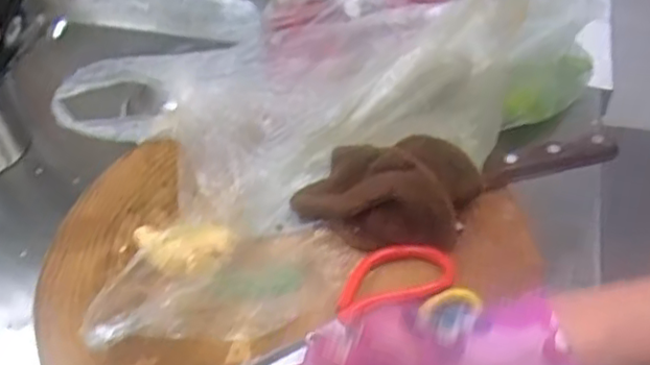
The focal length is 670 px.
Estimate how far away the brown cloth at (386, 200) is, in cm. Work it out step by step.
Opposite edges: (296, 192), (480, 192)
Physical span ~ 15.8 cm
Span in pixels = 480 - 296 = 184 px
Distance = focal length * physical span / span in pixels = 670 * 15.8 / 184 = 57.5 cm
